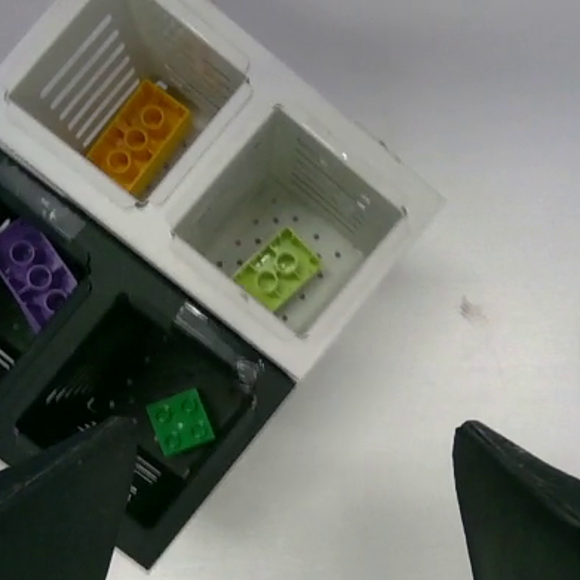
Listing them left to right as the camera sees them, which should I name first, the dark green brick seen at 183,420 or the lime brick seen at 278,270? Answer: The dark green brick.
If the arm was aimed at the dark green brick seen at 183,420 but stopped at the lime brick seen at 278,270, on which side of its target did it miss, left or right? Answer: Right.
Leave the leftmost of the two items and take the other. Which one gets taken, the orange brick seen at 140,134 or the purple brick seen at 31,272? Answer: The orange brick.
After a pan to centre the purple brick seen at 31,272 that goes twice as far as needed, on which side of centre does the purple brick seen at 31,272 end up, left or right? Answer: Right.
